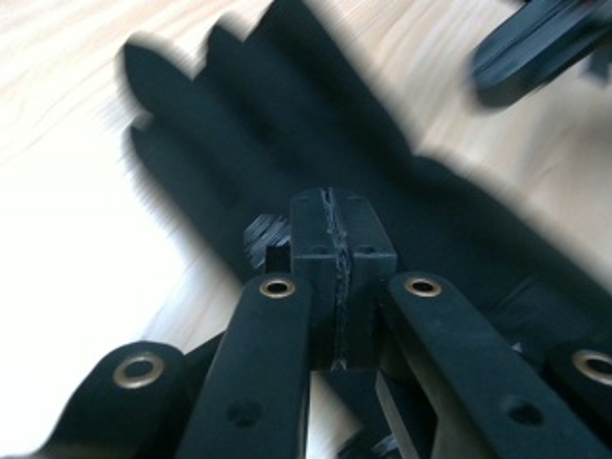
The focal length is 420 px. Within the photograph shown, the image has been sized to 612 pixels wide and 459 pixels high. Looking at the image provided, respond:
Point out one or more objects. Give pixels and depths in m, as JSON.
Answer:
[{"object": "gloves", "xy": [293, 144], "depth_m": 0.209}]

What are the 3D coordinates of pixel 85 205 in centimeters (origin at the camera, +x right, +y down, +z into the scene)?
(-9.5, -1.0, 17.5)

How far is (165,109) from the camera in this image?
195mm

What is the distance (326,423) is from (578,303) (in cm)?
13.7

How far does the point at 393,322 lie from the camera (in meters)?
0.074

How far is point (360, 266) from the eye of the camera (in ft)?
0.272

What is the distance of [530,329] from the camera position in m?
0.195

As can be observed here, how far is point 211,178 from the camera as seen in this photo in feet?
0.614

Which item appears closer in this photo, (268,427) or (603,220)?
(268,427)

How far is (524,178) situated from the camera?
0.788ft

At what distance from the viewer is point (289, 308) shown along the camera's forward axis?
71 millimetres

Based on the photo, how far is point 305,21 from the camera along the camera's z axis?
22.1 centimetres

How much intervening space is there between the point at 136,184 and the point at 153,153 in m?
0.017

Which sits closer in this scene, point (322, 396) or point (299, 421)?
point (299, 421)

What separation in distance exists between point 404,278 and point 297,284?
0.021 m

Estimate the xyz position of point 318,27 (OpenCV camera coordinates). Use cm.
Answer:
(0.7, -10.8, 22.1)

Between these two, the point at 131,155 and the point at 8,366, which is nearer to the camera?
the point at 8,366
